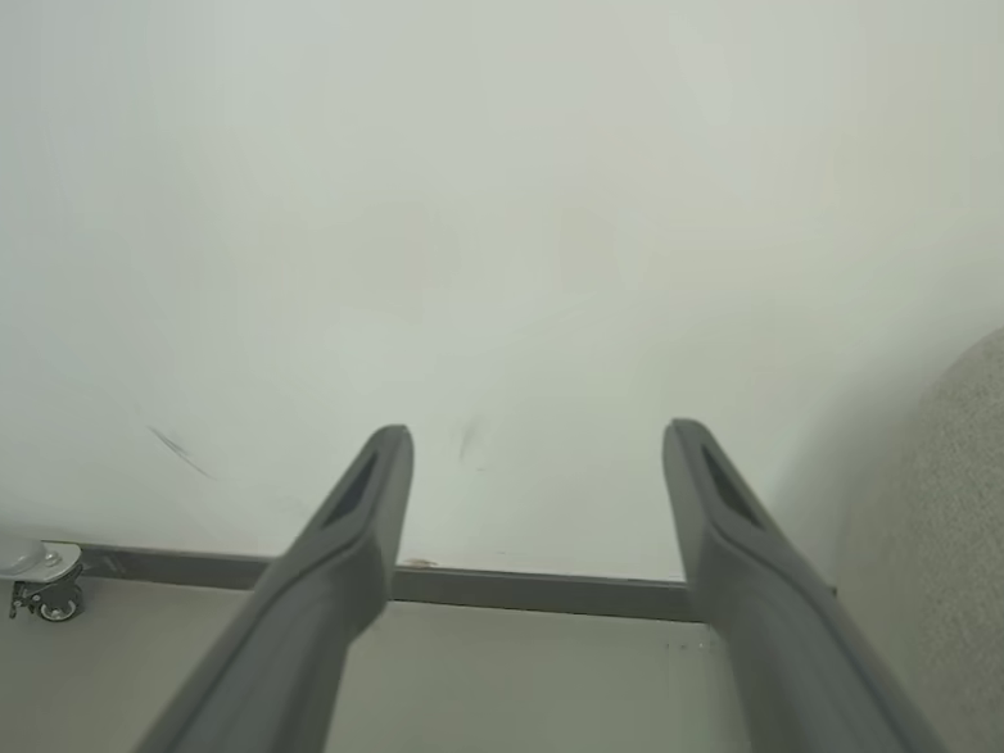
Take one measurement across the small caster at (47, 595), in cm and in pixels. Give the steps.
True size: about 6.5 cm
Edge pixels: (11, 600), (83, 592)
Apparent size = sqrt((83 - 11)^2 + (600 - 592)^2) = 72 px
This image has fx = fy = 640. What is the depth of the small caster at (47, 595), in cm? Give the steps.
Depth = focal length * true size / apparent size = 640 * 6.5 / 72 = 57.8 cm
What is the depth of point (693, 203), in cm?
33.2
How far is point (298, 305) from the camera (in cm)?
42.2
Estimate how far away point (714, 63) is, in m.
0.292
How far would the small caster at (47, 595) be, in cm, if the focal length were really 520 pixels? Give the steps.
Depth = focal length * true size / apparent size = 520 * 6.5 / 72 = 46.9 cm
